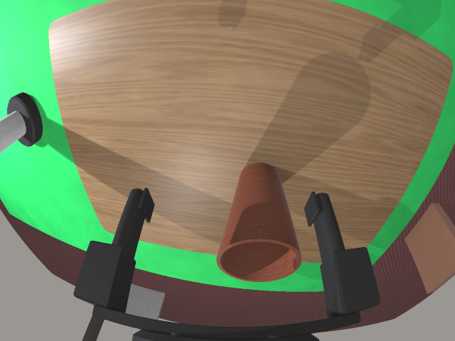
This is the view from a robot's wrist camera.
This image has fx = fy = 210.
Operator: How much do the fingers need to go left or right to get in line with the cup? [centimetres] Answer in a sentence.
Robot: Laterally, the cup lies away from the gripper tips by 2.1 cm to the right.
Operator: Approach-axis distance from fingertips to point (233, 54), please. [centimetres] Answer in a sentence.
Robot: Along the gripper's pointing direction, point (233, 54) lies ahead of the fingertips by 11.2 cm.
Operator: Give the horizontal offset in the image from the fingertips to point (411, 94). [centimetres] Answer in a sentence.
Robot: Seen from the wrist camera, point (411, 94) is offset from the fingertips by 19.5 cm to the right.
